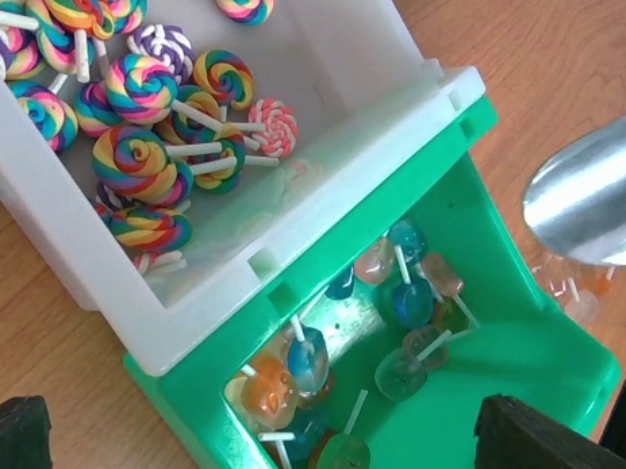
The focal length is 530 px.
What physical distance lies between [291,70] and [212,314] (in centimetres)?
14.9

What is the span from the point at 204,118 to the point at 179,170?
21mm

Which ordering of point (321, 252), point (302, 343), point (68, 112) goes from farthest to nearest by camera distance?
1. point (302, 343)
2. point (68, 112)
3. point (321, 252)

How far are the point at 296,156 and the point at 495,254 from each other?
0.327 feet

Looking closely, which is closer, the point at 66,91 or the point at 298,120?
the point at 66,91

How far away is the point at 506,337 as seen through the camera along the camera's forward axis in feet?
0.816

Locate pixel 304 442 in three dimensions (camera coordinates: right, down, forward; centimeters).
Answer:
(-0.3, 7.9, 20.0)

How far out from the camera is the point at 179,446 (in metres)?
0.185

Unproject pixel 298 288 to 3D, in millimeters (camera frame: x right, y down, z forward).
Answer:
(-4, 13, 130)

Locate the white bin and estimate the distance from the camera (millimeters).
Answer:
(373,62), 225 millimeters

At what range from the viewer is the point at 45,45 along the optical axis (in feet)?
0.504

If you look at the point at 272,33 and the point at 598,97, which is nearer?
the point at 272,33

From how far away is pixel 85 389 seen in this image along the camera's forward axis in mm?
168

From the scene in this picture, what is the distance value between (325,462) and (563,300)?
20.0 centimetres

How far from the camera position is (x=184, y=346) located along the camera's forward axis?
0.110 m

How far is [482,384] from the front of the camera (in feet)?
0.750

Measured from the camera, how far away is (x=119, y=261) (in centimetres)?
10.4

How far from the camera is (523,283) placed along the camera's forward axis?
0.806 ft
